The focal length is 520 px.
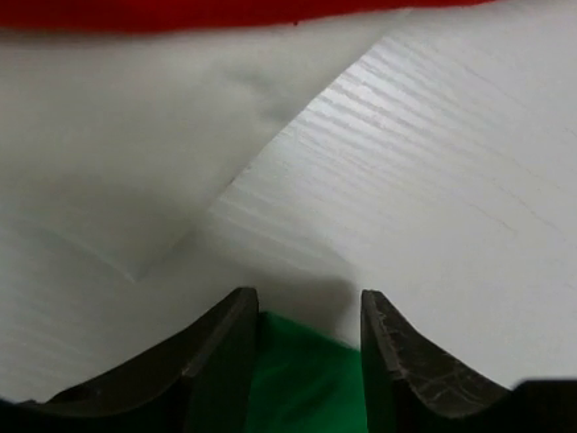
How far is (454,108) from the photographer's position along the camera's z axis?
15.0cm

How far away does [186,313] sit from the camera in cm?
14.8

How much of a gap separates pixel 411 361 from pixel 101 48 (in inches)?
4.01

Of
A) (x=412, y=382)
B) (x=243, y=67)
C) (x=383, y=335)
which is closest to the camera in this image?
(x=412, y=382)

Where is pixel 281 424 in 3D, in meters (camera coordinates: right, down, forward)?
(-0.002, 0.065, 0.158)

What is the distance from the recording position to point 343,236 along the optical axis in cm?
15.2

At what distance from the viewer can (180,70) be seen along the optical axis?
13.4cm

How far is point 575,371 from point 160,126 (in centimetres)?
16.5

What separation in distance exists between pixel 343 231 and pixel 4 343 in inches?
3.81

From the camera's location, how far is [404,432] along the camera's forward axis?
68 millimetres

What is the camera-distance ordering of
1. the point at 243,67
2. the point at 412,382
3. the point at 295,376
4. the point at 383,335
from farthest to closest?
the point at 295,376 → the point at 243,67 → the point at 383,335 → the point at 412,382

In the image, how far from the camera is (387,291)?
6.23 inches

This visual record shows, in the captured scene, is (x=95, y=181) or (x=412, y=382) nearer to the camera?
(x=412, y=382)

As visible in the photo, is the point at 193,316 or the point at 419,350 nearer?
the point at 419,350

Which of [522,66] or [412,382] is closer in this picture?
[412,382]

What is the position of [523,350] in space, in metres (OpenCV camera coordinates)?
(0.082, 0.047, 0.173)

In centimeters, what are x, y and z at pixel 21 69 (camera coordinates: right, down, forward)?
(-6.3, -3.5, 12.8)

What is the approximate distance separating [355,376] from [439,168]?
0.228 ft

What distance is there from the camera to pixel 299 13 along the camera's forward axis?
12.9 cm

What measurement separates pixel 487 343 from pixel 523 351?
0.050 ft

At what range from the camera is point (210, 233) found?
0.475 ft

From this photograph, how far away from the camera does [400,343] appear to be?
0.321ft
